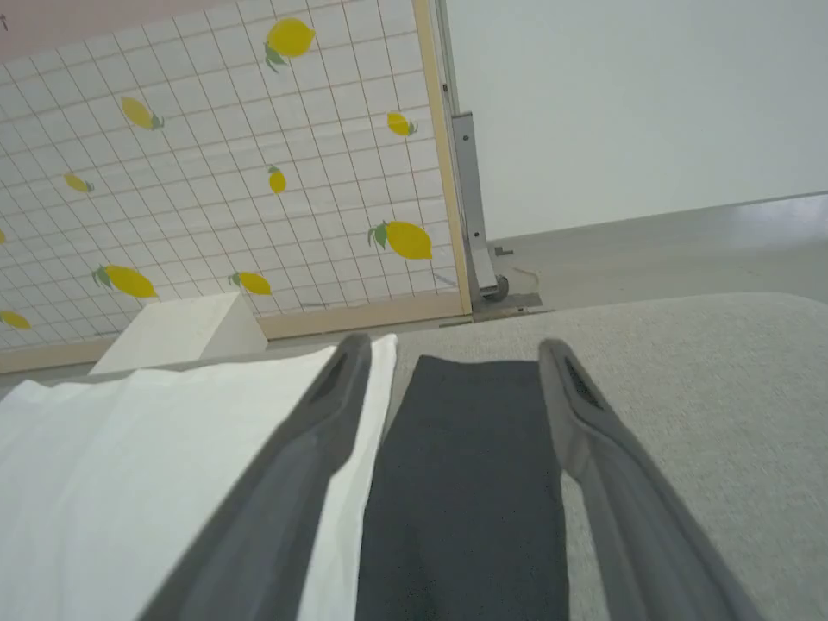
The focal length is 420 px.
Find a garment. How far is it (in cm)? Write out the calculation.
Location: (463, 524)
Edge pixels: (371, 488), (559, 488)
Span in pixels = 559 − 371 = 188 px
True span ≈ 9.9 cm
Distance from the camera = focal length × true span / span in pixels = 420 × 9.9 / 188 = 22.1 cm
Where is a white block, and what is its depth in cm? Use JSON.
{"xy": [199, 329], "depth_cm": 80.7}
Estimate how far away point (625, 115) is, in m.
0.851
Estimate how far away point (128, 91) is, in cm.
65.3
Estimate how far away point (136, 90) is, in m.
0.652
